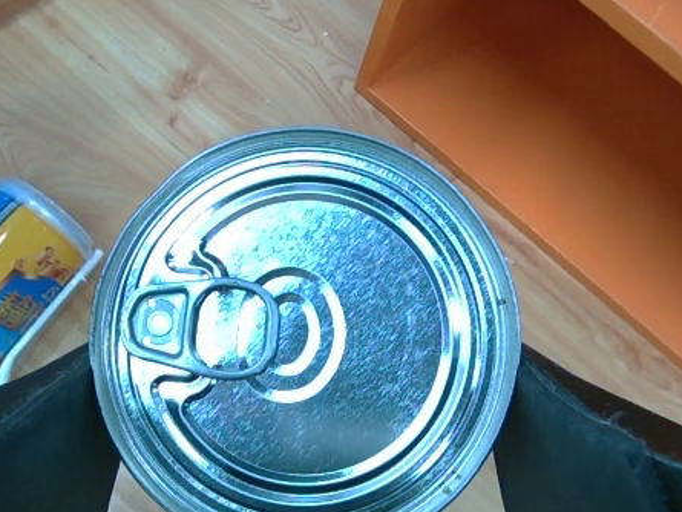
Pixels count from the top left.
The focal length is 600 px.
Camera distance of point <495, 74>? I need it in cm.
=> approx. 46.8 cm
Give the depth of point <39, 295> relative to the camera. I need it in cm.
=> approx. 32.7 cm
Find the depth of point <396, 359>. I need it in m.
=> approx. 0.114 m
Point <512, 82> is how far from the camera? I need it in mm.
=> approx. 469 mm
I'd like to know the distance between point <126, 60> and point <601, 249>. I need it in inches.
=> approx. 14.5 in
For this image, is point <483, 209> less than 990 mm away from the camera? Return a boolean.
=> true
